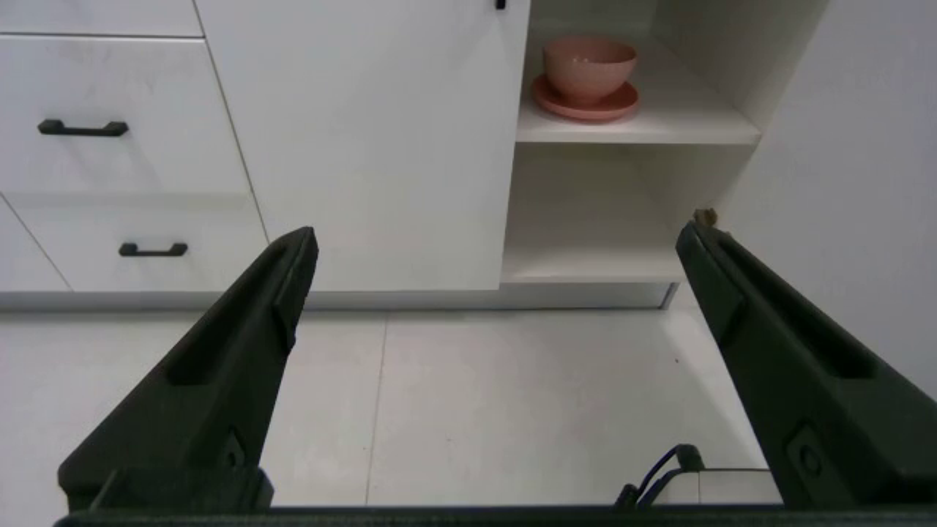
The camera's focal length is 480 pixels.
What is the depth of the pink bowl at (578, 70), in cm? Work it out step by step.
Actual size ≈ 12.8 cm
Edge pixels: (545, 70), (631, 70)
Size in pixels = 631 - 545 = 86 px
Distance from the camera = focal length × actual size / size in pixels = 480 × 12.8 / 86 = 71.4 cm
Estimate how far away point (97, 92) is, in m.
0.612
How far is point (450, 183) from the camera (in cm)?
72.2
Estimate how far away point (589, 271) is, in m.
0.897
